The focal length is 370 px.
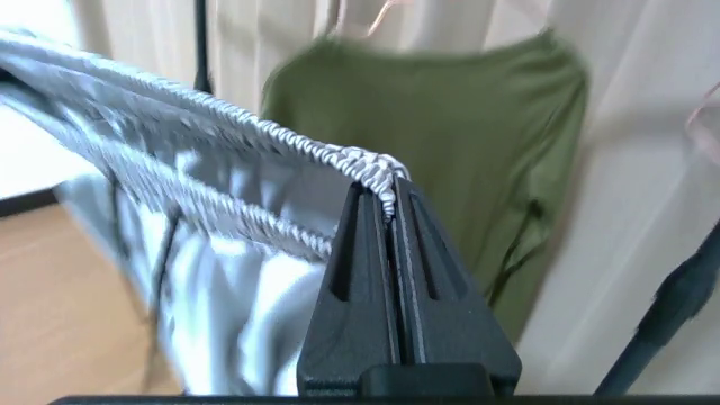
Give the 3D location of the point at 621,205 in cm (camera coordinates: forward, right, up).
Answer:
(51.5, 37.0, -0.1)

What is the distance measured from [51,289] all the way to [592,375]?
1529mm

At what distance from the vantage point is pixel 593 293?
1.921ft

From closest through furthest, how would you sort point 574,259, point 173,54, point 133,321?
1. point 574,259
2. point 173,54
3. point 133,321

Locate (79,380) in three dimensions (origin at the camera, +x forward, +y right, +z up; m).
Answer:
(0.965, -0.737, -0.465)

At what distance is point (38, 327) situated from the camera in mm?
1083

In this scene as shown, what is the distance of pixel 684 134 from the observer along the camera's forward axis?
1.470ft

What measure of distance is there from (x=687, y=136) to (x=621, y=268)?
0.675 feet

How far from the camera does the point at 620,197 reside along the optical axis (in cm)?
51.1

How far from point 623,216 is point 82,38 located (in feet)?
4.136

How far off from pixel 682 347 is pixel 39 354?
4.813 ft

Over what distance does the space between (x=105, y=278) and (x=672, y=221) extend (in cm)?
151.8

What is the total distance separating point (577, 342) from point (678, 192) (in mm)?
304

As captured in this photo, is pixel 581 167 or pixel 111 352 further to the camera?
pixel 111 352

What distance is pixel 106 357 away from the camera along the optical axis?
1023 mm

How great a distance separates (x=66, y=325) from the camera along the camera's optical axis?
3.600ft

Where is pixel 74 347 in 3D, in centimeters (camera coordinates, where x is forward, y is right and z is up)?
(104.0, -80.7, -40.6)

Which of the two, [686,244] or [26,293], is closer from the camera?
[686,244]

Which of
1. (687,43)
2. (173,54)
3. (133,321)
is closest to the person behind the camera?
(687,43)

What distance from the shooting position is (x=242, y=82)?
74.5 cm

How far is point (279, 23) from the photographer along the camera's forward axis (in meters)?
0.656

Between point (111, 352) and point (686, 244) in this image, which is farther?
point (111, 352)

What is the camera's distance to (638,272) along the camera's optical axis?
54.0 centimetres
